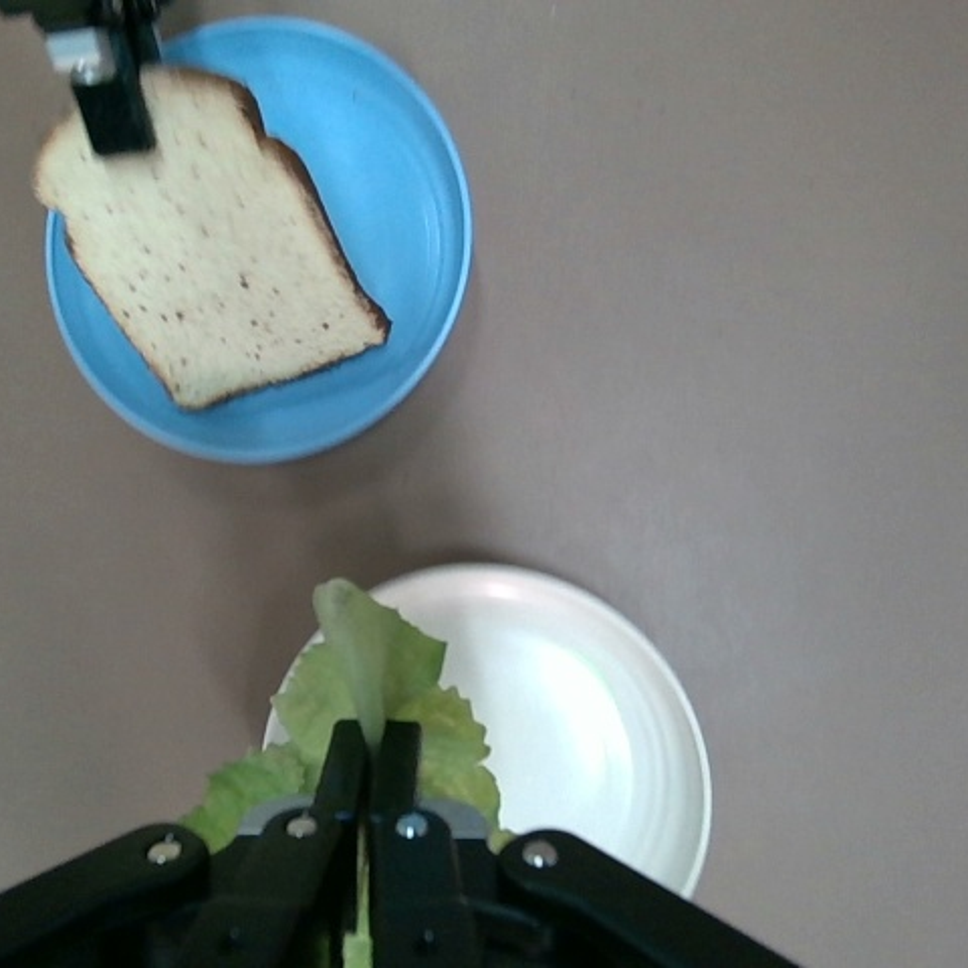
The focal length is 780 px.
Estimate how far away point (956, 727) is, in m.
0.344
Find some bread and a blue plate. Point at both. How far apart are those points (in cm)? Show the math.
Bread: at (200, 236), depth ≈ 32.5 cm
Blue plate: at (372, 140), depth ≈ 35.5 cm
Gap in the image plane ≈ 8.8 cm
Depth gap = 35.5 − 32.5 = 3.0 cm
Distance = √(gap in the image plane² + depth gap²) = √(8.8² + 3.0²) = 9.3 cm
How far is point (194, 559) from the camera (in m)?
0.380
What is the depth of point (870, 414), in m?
0.346
